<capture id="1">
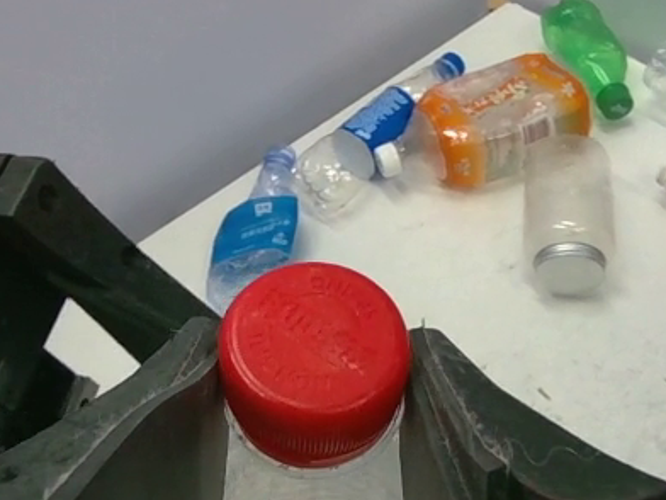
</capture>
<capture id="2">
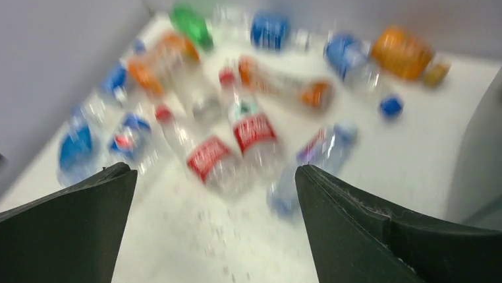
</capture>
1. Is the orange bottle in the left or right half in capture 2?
right
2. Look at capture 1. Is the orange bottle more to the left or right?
right
